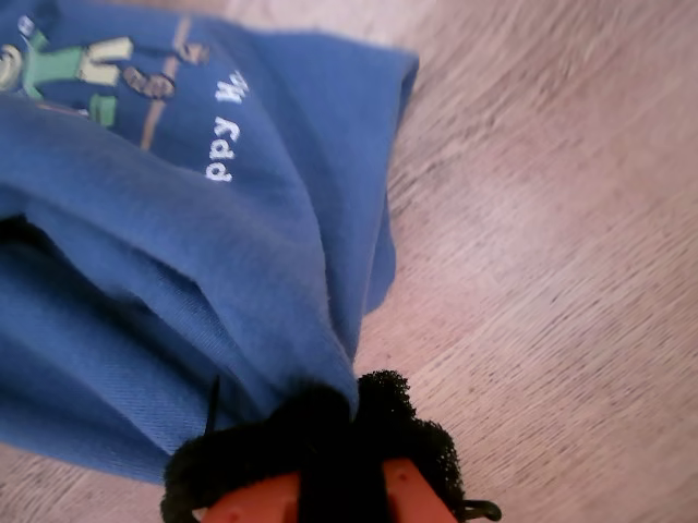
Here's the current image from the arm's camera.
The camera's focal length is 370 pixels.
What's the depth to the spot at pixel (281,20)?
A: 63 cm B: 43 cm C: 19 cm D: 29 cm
C
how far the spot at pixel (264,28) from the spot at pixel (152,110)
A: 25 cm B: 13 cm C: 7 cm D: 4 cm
C
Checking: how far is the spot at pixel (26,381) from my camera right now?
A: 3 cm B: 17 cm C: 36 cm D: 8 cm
B
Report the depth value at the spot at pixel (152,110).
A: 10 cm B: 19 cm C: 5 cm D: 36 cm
B
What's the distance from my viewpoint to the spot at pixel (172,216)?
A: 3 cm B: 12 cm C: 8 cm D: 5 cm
B
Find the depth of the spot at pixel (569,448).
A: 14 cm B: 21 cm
B
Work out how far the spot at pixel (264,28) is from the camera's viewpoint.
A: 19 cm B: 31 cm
A
